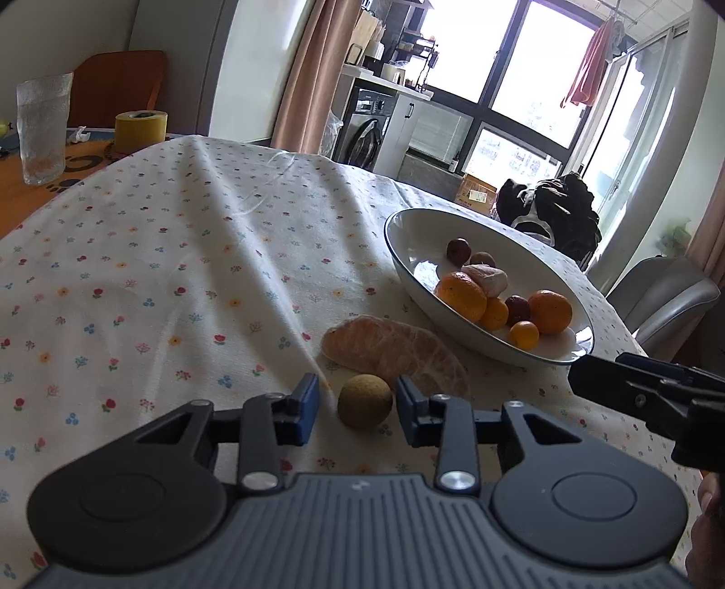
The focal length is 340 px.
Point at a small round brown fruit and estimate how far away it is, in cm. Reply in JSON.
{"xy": [365, 401], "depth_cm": 15.4}
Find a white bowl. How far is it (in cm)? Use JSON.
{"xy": [408, 236], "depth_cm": 29.7}
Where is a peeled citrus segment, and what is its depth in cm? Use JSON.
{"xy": [394, 351], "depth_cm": 19.0}
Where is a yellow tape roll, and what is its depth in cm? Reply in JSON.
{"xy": [141, 127], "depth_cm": 33.7}
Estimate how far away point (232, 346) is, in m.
0.175
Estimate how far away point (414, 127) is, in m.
2.495
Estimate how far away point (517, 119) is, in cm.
220.2
